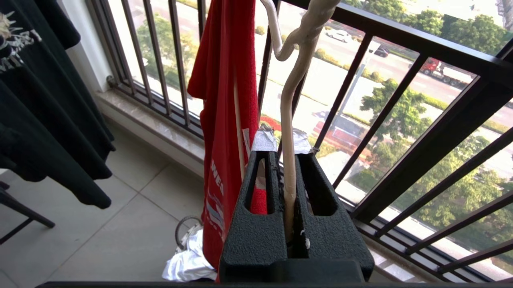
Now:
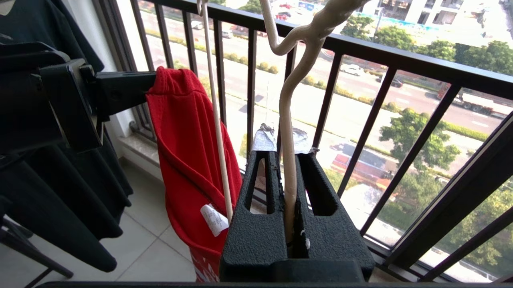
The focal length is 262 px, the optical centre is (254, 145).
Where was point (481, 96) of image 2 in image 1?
[460, 71]
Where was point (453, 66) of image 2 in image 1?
[438, 38]
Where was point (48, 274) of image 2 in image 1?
[28, 224]
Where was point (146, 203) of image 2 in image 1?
[126, 160]
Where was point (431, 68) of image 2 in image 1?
[417, 39]
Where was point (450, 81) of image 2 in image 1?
[433, 53]
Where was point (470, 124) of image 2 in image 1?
[446, 97]
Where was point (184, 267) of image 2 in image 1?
[165, 220]
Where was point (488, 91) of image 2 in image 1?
[466, 66]
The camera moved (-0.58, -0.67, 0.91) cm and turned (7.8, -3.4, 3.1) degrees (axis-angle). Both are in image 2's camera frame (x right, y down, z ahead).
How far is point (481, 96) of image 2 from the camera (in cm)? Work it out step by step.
Same point in image 1: (460, 71)
Lens distortion: small
Corrected for the turn = (460, 71) rotated by (-7.8, 3.4, -3.1) degrees = (476, 94)
Parallax in x = 476 - 481 = -5 px, too small to triangulate
Depth: about 48.8 cm
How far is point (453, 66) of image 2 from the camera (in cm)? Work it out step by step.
Same point in image 1: (438, 38)
Lens distortion: small
Corrected for the turn = (438, 38) rotated by (-7.8, 3.4, -3.1) degrees = (447, 64)
Parallax in x = 447 - 453 = -6 px, too small to triangulate
Depth: about 46.2 cm
